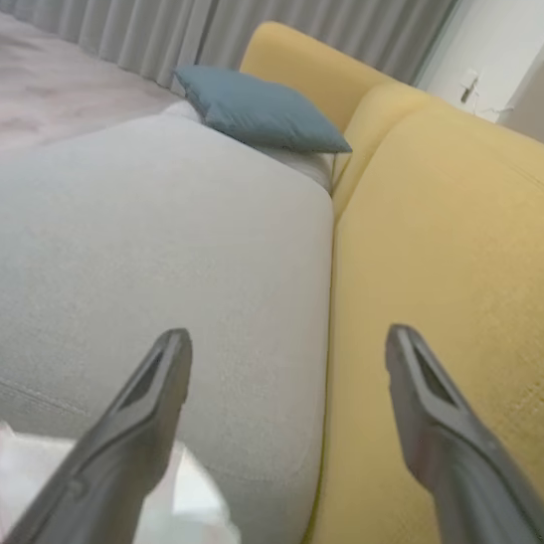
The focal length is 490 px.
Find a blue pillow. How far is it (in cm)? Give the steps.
Location: (256, 110)
Edges: (185, 90), (343, 138)
Size in the image = √((343 - 185)² + (138 - 90)²) = 165 px
Real size ≈ 50.0 cm
Distance from the camera = focal length · real size / size in the image = 490 · 50.0 / 165 = 148.5 cm
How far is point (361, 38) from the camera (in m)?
3.095
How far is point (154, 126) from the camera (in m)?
1.127
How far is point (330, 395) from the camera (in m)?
0.620
